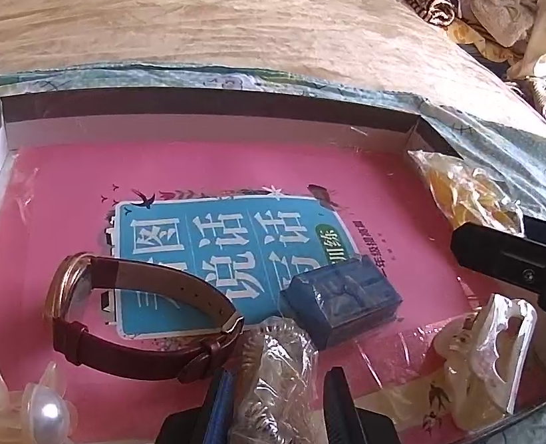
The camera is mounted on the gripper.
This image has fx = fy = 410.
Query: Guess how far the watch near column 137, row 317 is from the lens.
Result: Roughly 6.1 inches.
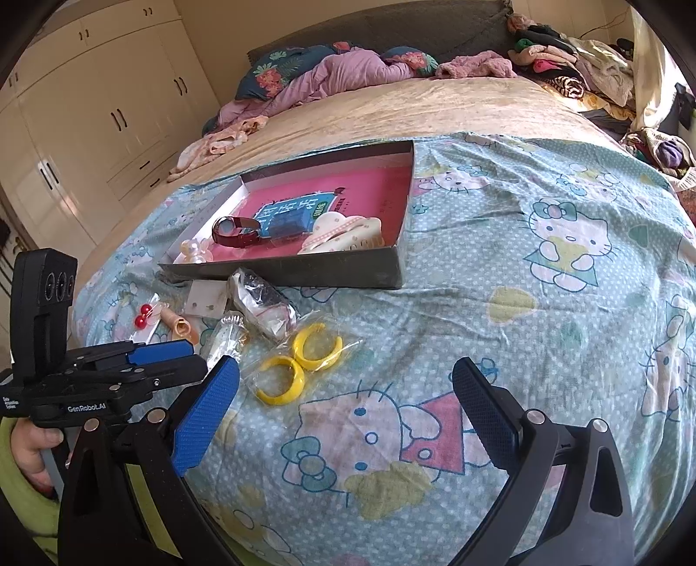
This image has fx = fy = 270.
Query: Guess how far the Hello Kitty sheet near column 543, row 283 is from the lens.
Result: Roughly 6.1 inches.
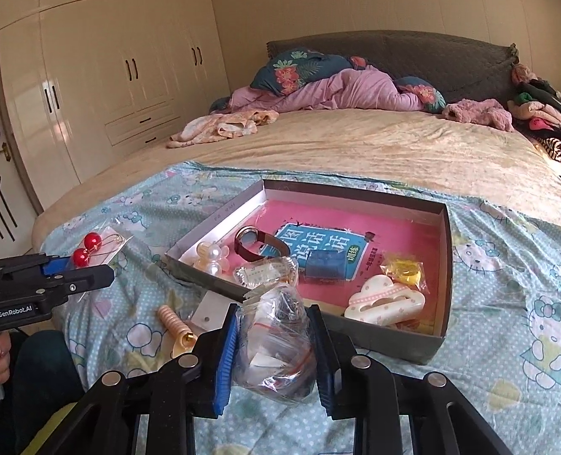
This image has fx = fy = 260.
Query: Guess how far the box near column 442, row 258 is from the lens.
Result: Roughly 10.0 inches.
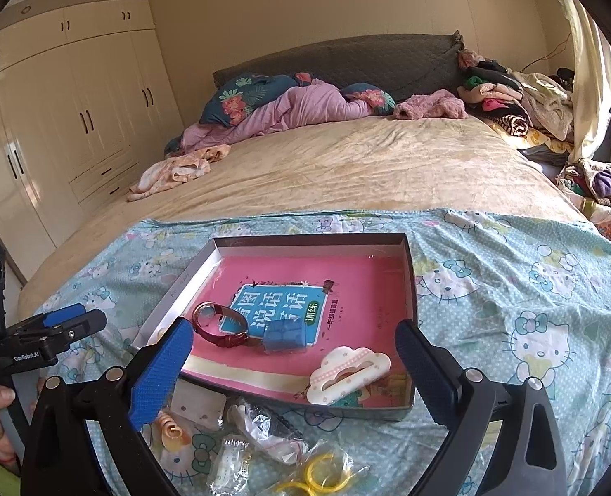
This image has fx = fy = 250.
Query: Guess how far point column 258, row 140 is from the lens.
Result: Roughly 51.7 inches.
